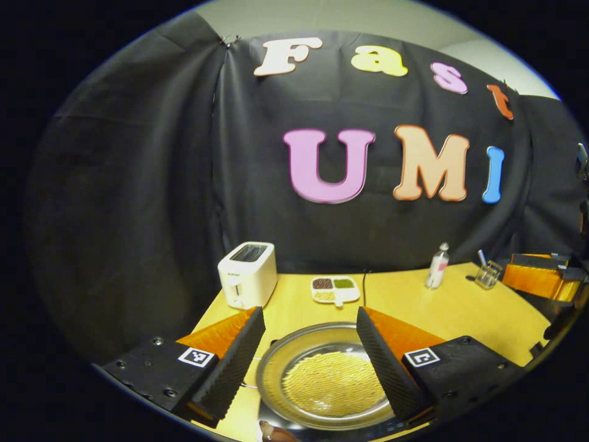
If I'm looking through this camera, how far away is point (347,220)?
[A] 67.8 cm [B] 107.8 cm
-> A
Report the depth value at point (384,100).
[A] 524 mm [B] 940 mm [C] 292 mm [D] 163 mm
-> A
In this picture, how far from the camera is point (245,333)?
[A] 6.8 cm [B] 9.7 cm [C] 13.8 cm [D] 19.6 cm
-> B
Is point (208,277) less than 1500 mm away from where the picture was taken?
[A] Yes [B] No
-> A
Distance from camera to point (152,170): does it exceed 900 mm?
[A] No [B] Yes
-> A
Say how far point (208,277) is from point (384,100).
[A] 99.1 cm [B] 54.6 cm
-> A
